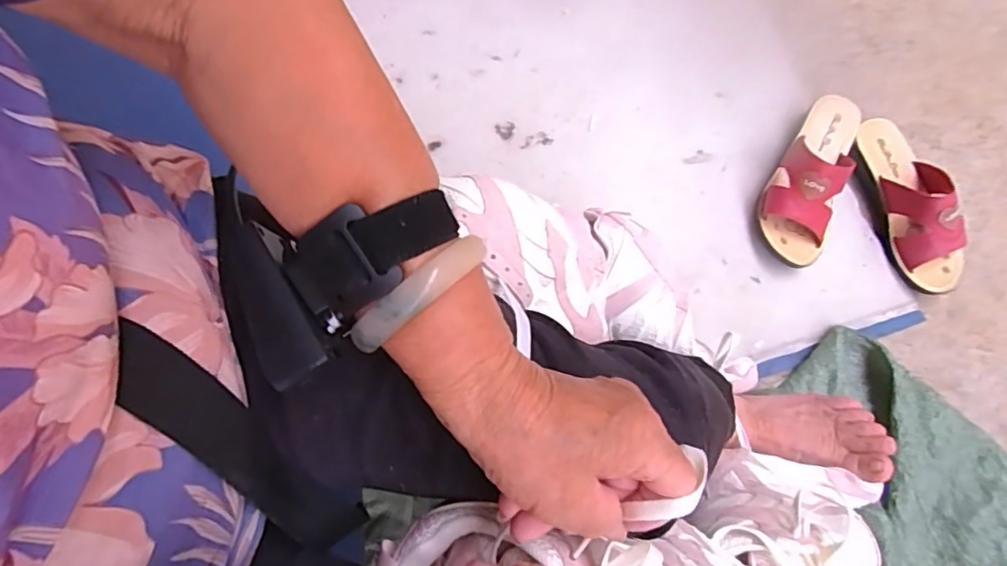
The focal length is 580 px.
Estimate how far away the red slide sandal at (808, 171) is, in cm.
72.3
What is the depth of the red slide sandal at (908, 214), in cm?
71.2
